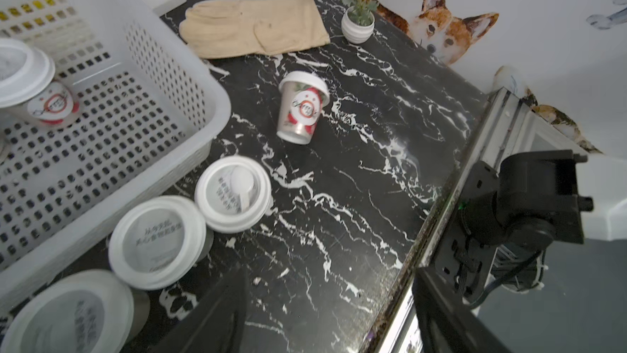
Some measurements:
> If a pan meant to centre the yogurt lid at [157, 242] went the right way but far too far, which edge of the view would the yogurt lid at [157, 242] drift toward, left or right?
right
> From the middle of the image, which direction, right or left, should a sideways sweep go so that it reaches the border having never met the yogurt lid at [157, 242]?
right
